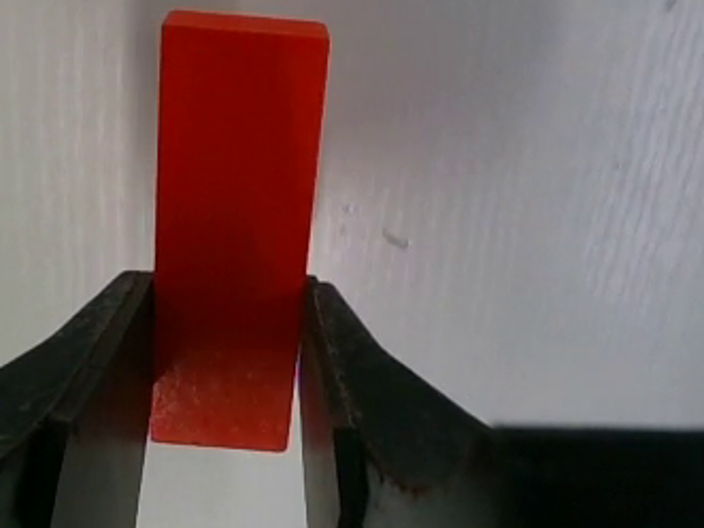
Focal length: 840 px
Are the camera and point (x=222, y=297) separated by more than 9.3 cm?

yep

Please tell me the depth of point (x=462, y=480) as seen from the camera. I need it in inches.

1.7 in

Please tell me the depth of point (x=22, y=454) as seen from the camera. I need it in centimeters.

6.9 cm

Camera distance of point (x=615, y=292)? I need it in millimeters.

198 mm

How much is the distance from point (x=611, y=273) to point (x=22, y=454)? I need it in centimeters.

15.4 cm

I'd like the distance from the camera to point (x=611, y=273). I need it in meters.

0.196 m

